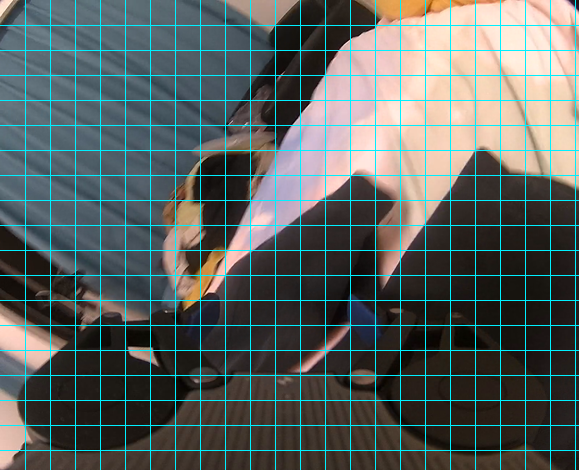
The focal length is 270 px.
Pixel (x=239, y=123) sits 124.9 cm from the camera.
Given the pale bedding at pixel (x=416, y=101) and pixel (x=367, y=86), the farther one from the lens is pixel (x=367, y=86).
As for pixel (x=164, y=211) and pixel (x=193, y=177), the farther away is pixel (x=164, y=211).
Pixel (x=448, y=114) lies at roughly 19.3 cm from the camera.
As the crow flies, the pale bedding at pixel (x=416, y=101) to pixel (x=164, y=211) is 130.0 cm.
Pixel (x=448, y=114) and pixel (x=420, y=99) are 4.4 cm apart.
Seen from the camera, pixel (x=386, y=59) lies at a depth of 30.0 cm.
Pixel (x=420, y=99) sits 22.5 cm from the camera.
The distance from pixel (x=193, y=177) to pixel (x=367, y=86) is 87.4 cm.
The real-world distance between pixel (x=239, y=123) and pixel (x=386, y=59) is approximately 106.8 cm.
